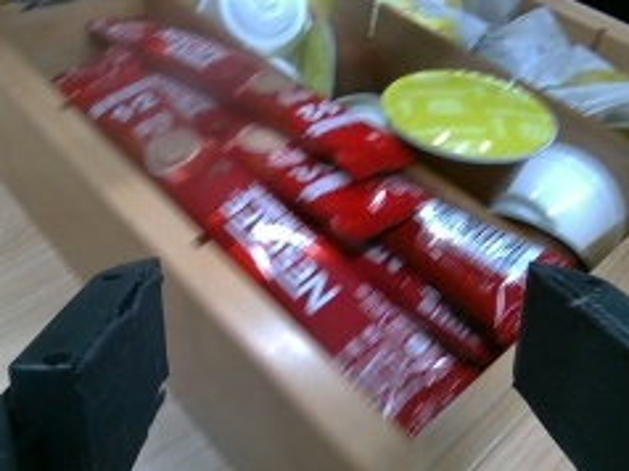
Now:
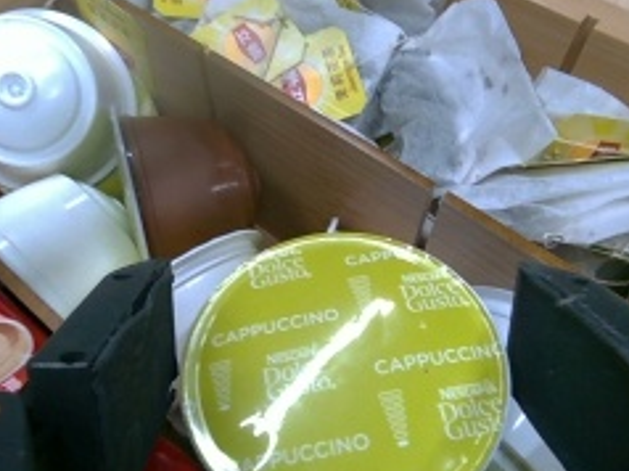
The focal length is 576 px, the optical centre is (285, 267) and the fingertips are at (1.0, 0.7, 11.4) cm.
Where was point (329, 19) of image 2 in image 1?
[442, 13]
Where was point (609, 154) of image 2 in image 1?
[612, 83]
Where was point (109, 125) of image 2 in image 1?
[309, 34]
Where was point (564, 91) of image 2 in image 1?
[588, 59]
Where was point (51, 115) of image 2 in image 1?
[280, 17]
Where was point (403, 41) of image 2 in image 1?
[488, 32]
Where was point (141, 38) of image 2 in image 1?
out of view
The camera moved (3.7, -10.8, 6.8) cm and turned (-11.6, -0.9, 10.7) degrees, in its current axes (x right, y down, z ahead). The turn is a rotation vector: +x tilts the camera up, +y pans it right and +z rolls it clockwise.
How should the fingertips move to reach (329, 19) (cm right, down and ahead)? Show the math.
In image 1: (442, 13)
Lens distortion: small
Corrected for the turn = (442, 13) rotated by (11.6, 0.9, -10.7) degrees = (404, -174)
Parallax in y = -174 - 19 = -193 px
Pixels from centre = -174 - 267 = -441 px
Depth = (focal length · move down - pixels from centre · move ahead) / parallax = (576 · (-10.8) - (-441) · 6.8) / (-193) = (-6220.8 - (-2998.8)) / (-193) = -3222 / (-193) = 16.7 cm
Right of the camera = (x - centre x) · depth / focal length = (329 - 285) · 16.7 / 576 = 1.3 cm
Down from the camera = (y - centre y) · depth / focal length = (19 - 267) · 16.7 / 576 = -7.2 cm
From the fingertips = (right, down, depth) - fingertips = (1.3, -7.2, 16.7) - (1.0, 0.7, 11.4) = (0.3, -7.9, 5.3) cm
Between the fingers? no
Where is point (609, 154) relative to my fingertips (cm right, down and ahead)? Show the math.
In image 1: (612, 83)
Lens distortion: small
Corrected for the turn = (612, 83) rotated by (11.6, 0.9, -10.7) degrees = (603, -126)
Parallax in y = -126 - 154 = -280 px
Pixels from centre = -126 - 267 = -393 px
Depth = (focal length · move down - pixels from centre · move ahead) / parallax = (576 · (-10.8) - (-393) · 6.8) / (-280) = (-6220.8 - (-2672.4)) / (-280) = -3548.4 / (-280) = 12.7 cm
Right of the camera = (x - centre x) · depth / focal length = (609 - 285) · 12.7 / 576 = 7.1 cm
Down from the camera = (y - centre y) · depth / focal length = (154 - 267) · 12.7 / 576 = -2.5 cm
From the fingertips = (right, down, depth) - fingertips = (7.1, -2.5, 12.7) - (1.0, 0.7, 11.4) = (6.1, -3.2, 1.3) cm
Between the fingers? no
